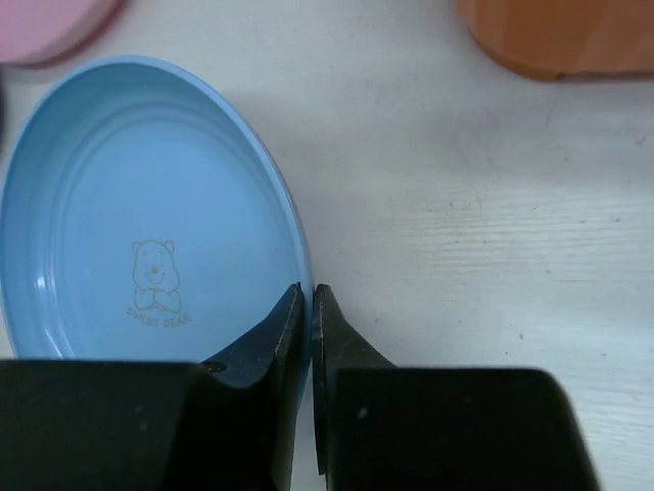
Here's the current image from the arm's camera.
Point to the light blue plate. (133,194)
